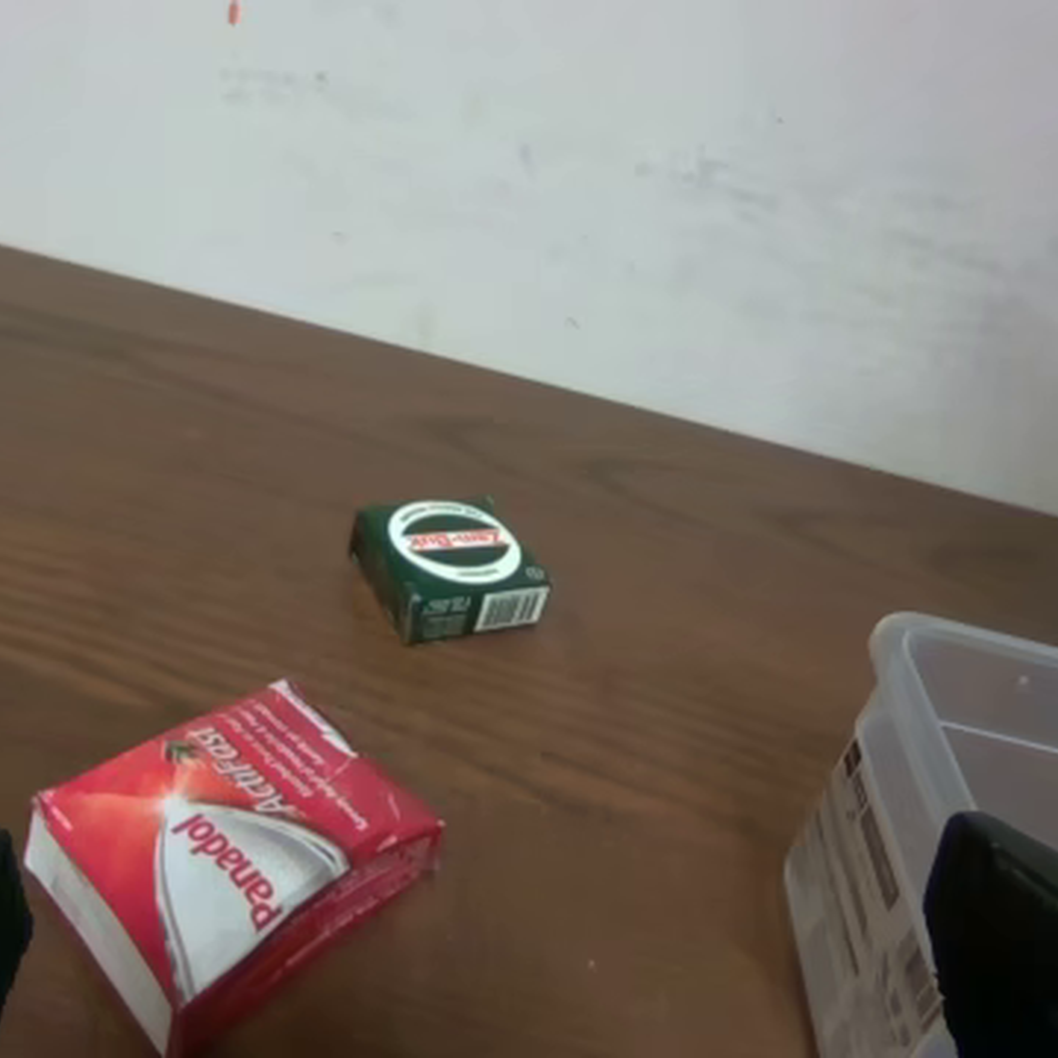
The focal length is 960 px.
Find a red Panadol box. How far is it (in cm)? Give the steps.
Pixel: (233, 839)
Endpoints: (85, 944), (353, 752)
Size in the image = √((353 − 85)² + (944 − 752)²) = 330 px
True size ≈ 8.3 cm
Depth = focal length × true size ÷ size in the image = 960 × 8.3 ÷ 330 = 24.1 cm
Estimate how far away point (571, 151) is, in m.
0.54
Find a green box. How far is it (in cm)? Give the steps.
Pixel: (456, 574)
Endpoints: (369, 578), (529, 555)
Size in the image = √((529 − 369)² + (578 − 555)²) = 162 px
True size ≈ 6.7 cm
Depth = focal length × true size ÷ size in the image = 960 × 6.7 ÷ 162 = 39.7 cm
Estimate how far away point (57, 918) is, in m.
0.25
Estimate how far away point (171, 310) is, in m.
0.59
